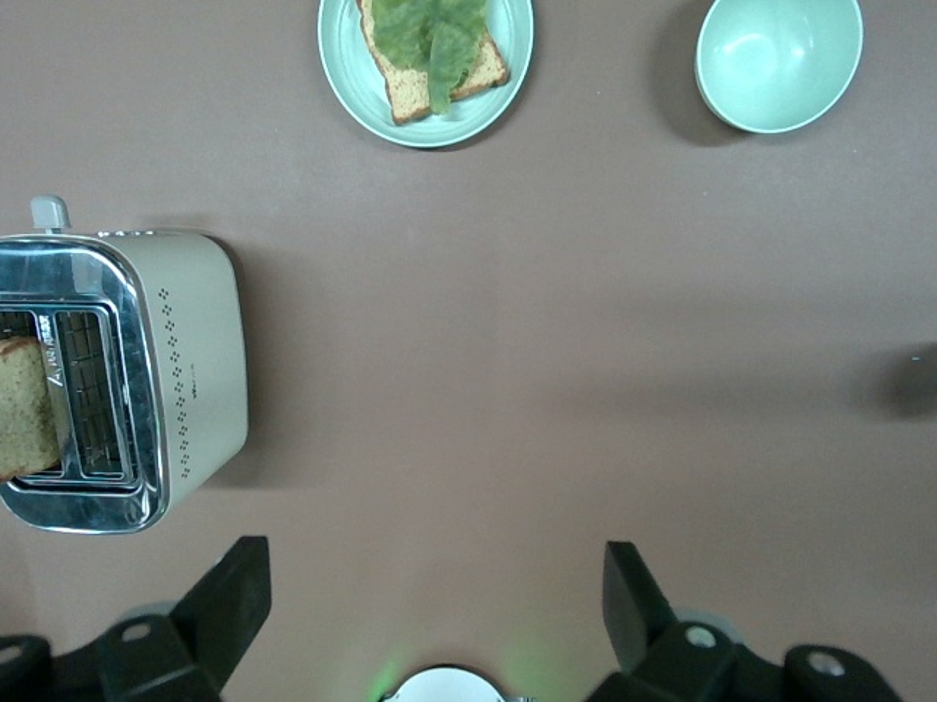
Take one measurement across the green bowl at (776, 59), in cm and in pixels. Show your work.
Real size ≈ 13.0 cm
Opposite edges: (696, 66), (857, 66)
Size in pixels = 857 − 696 = 161 px
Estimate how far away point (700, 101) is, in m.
0.54
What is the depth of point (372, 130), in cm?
53.7
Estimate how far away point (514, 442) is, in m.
0.63
